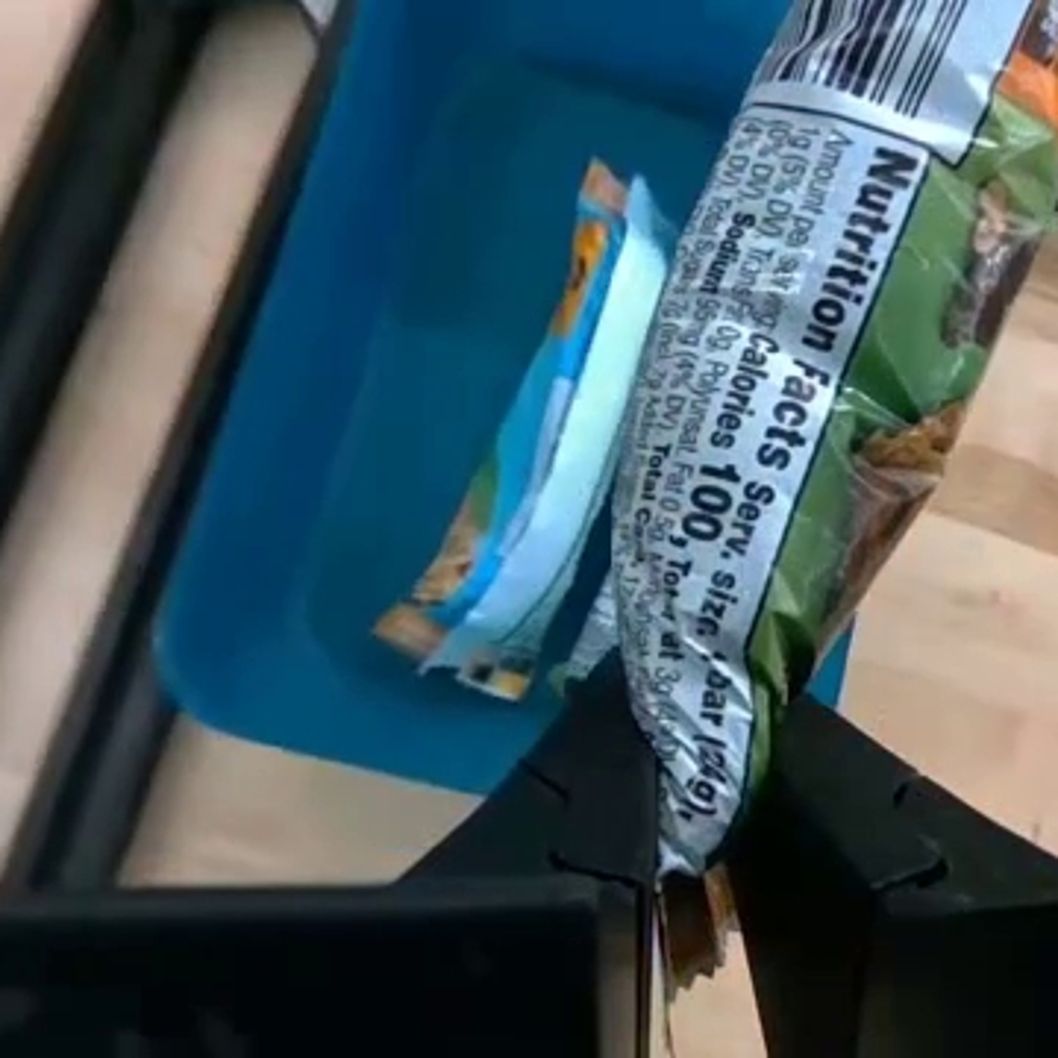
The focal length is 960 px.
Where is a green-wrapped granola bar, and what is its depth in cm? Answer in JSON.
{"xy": [865, 383], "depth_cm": 7.7}
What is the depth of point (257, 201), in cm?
25.0
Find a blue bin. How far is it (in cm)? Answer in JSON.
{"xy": [307, 559], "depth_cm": 24.2}
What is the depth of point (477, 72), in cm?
25.6
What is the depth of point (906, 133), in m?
0.08
